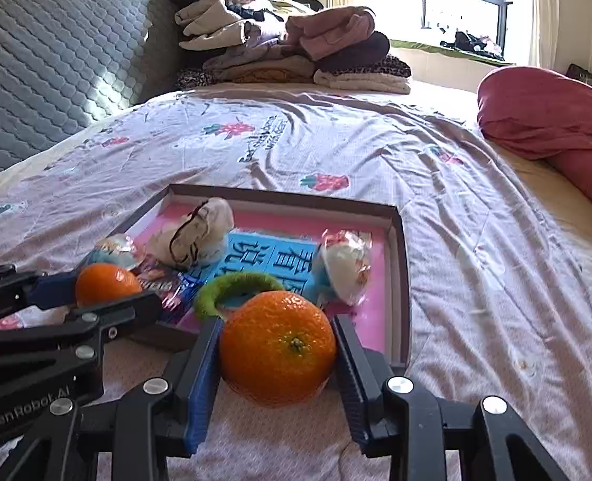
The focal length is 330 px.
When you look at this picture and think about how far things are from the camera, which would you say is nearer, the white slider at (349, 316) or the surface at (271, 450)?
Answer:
I can't tell, because I don't see any white slider.
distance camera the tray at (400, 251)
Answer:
31.4 cm.
